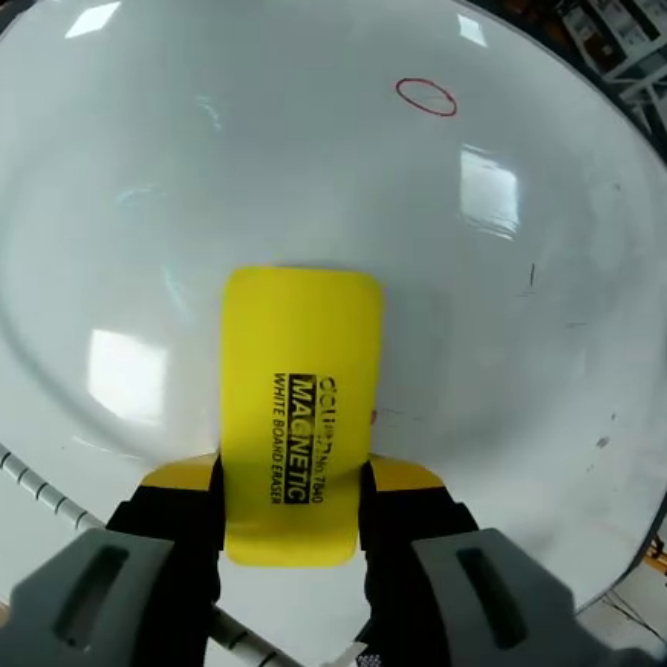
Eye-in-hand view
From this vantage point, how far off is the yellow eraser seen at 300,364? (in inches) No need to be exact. about 4 inches
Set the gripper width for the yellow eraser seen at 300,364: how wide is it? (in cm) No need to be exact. about 5 centimeters
